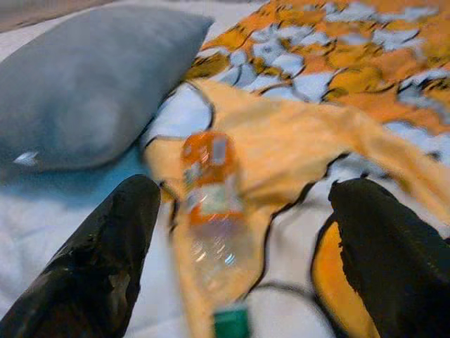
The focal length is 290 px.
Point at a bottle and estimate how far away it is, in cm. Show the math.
Position in the image: (222, 242)
Edges: (189, 223), (243, 213)
Span in the image = sqrt((243 - 189)^2 + (223 - 213)^2) = 55 px
Physical span: about 5.5 cm
Depth = focal length * physical span / span in the image = 290 * 5.5 / 55 = 29.0 cm
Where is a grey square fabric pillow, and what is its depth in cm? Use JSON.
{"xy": [83, 88], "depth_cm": 30.2}
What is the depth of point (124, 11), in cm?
45.3
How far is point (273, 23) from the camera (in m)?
0.85
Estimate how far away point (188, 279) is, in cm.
25.8
